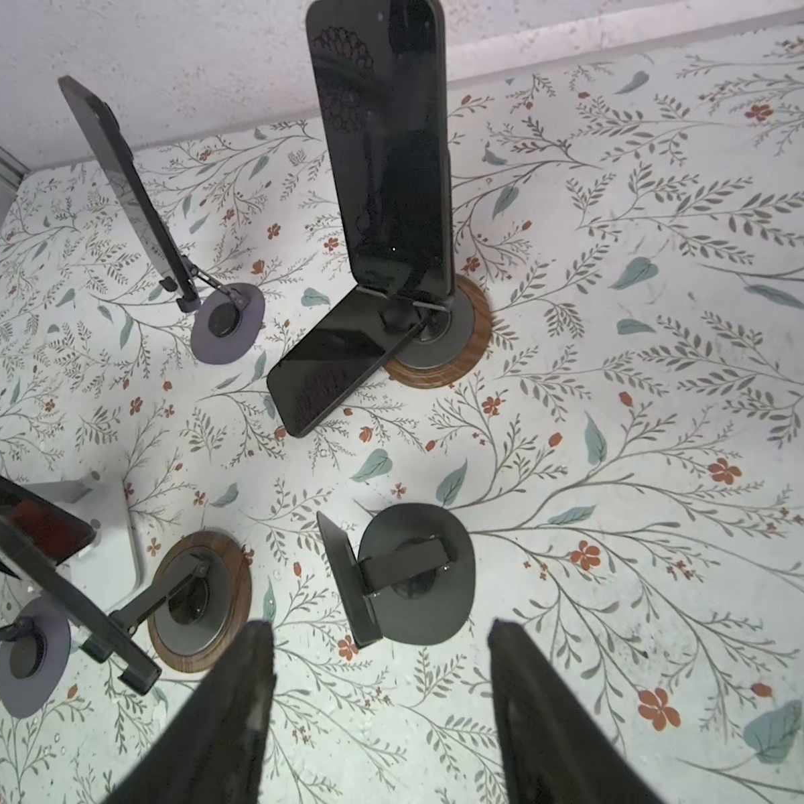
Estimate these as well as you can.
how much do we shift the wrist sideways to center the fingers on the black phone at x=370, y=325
Left 0.5 cm
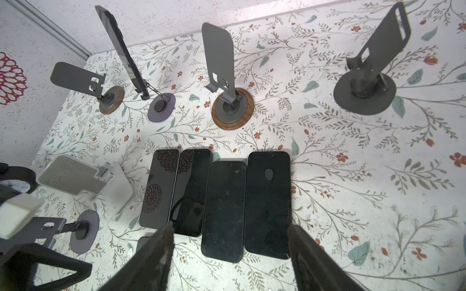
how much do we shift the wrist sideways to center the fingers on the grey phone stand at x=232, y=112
Right 0.5 cm
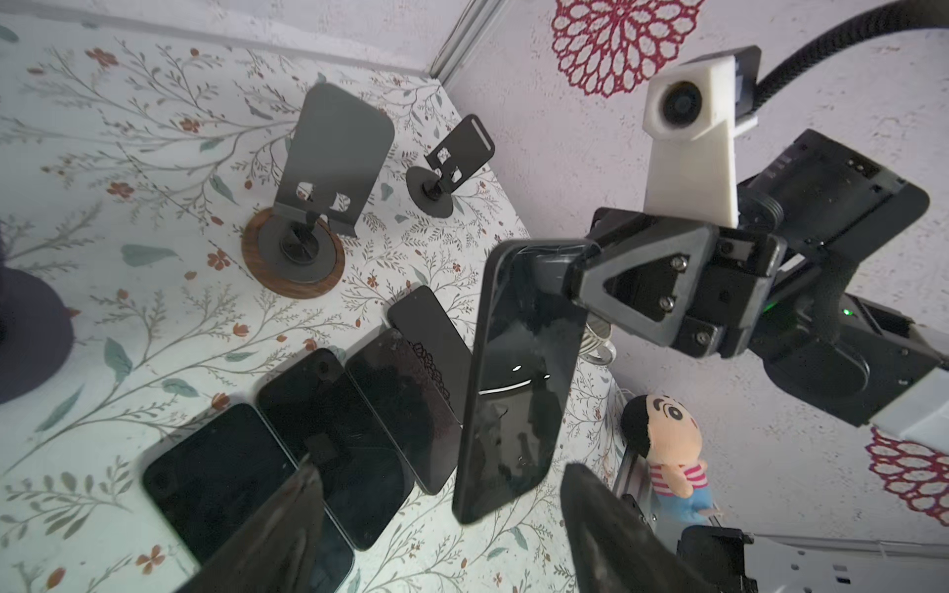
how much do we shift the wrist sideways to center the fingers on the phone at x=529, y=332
Right 4.1 cm
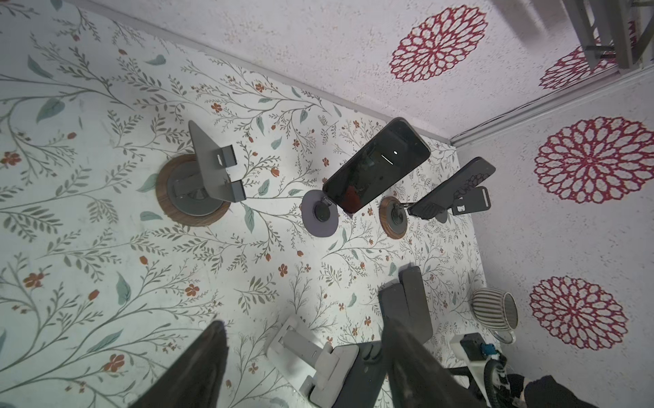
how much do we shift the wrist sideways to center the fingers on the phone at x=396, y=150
Right 12.1 cm
